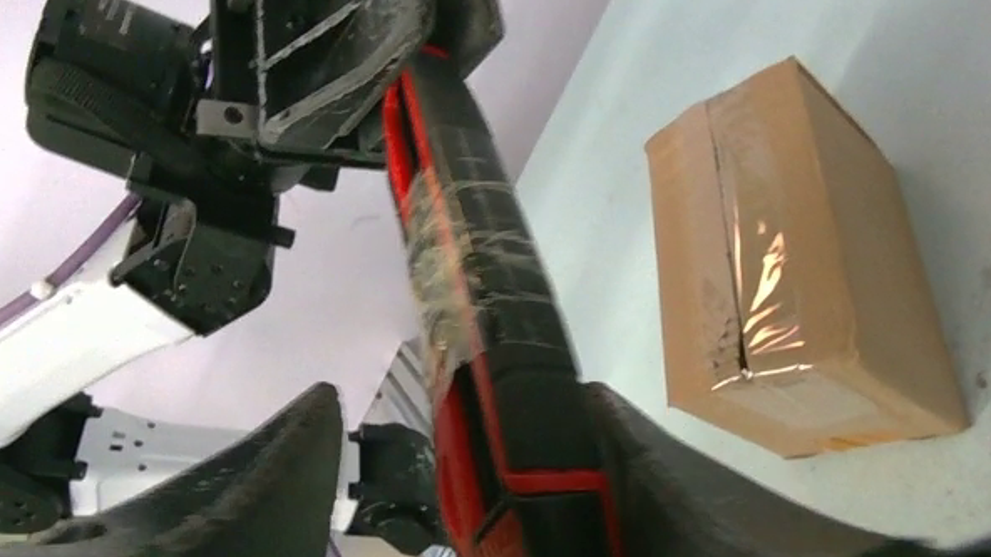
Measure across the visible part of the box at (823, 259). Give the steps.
Real size ≈ 14.8 cm
Edges: (661, 308), (912, 234)
Size in the image = √((912 - 661)² + (308 - 234)²) = 262 px
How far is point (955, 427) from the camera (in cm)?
35.3
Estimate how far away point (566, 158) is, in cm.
74.6
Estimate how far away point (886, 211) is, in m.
0.388
